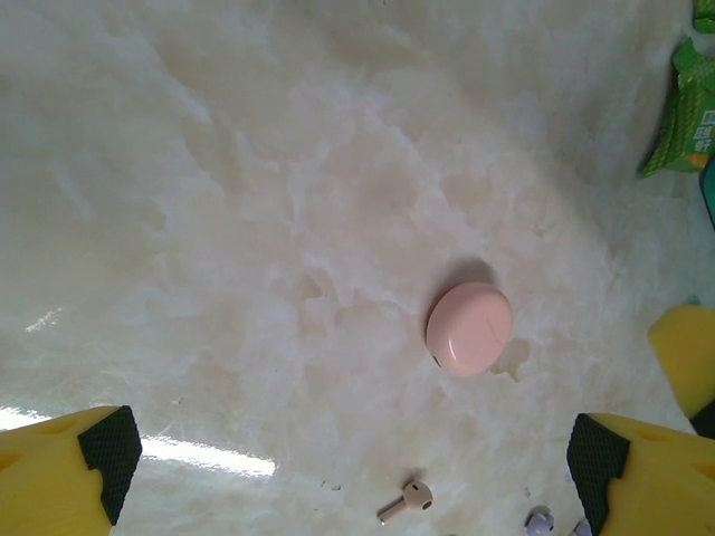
* **farther-by the crumpled green wrapper located at (x=682, y=106) vs point (x=276, y=356):** 9 centimeters
* **farther-by point (x=687, y=235) vs point (x=268, y=355):** 17 centimeters
* **farther-by point (x=220, y=273) vs point (x=92, y=254):** 2 centimeters
* **point (x=26, y=364) camera depth:** 14 centimeters
* **true distance point (x=92, y=254) to the crumpled green wrapper located at (x=682, y=106):** 34 centimeters
* **straight-line distance point (x=268, y=355) to point (x=220, y=273):** 4 centimeters
* **point (x=212, y=239) camera depth:** 16 centimeters
